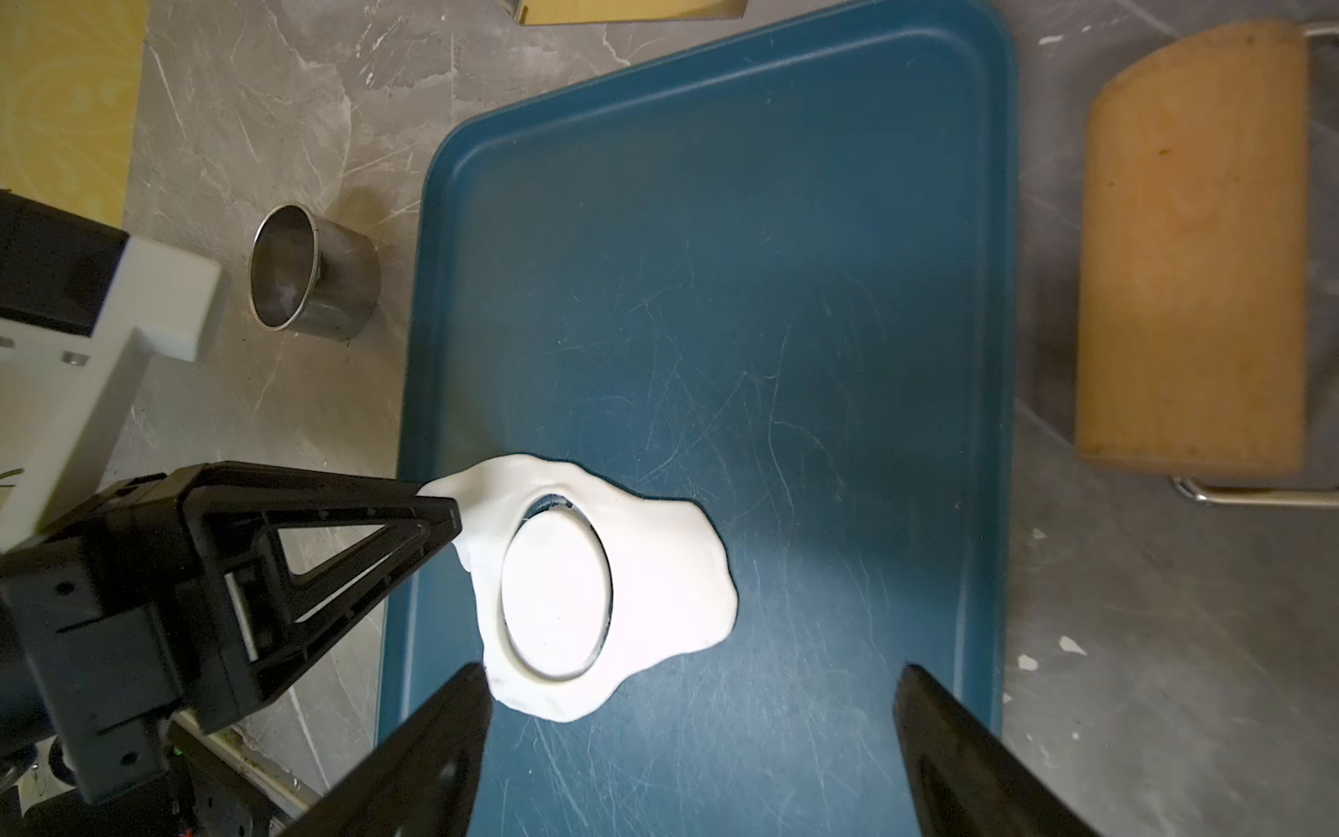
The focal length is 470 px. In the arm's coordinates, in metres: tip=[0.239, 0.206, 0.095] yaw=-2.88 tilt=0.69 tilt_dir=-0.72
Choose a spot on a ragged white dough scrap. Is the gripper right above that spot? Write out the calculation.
Ragged white dough scrap: pixel (671, 588)
Going straight down, the gripper lands at: (783, 592)
Error right in the image ≈ -0.043 m
Error up in the image ≈ -0.003 m
Image right, in the arm's axes = (cos(yaw), sin(yaw)) = (cos(-2.88), sin(-2.88)) = (-0.966, -0.259)
Image up, in the arm's axes = (-sin(yaw), cos(yaw)) = (0.259, -0.966)
Move = error right * image right + error up * image up = -0.043 * (-0.966, -0.259) + (-0.003) * (0.259, -0.966) = (0.041, 0.014) m
Goal = tip + move = (0.239, 0.206) + (0.041, 0.014) = (0.280, 0.220) m
Distance to move = sqrt(0.041^2 + 0.014^2) = 0.043 m
Lined up (within 0.02 m)? 0.043 >= 0.02, so no
